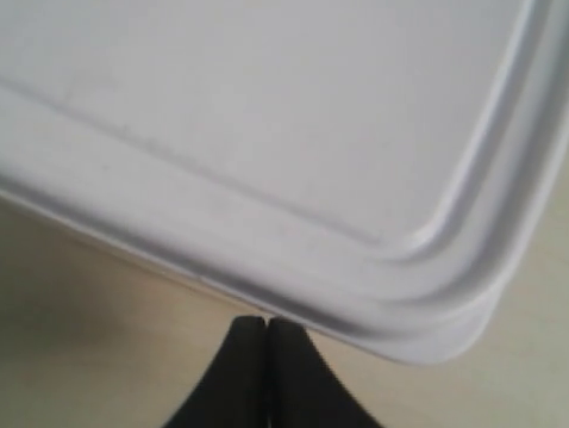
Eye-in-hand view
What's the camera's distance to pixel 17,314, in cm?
15.1 cm
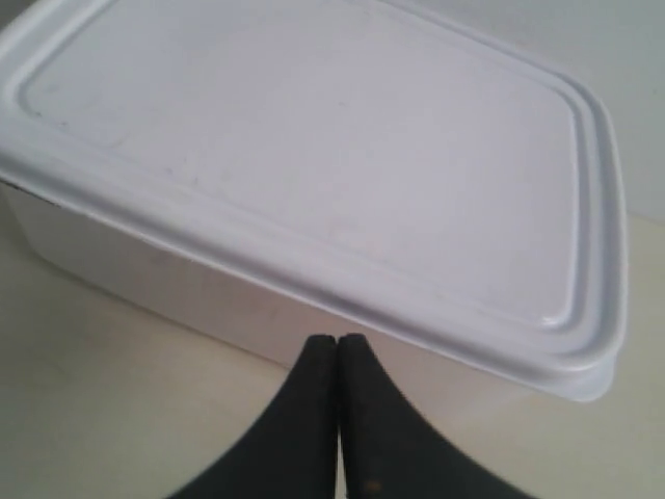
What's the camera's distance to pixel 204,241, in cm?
14.1 cm
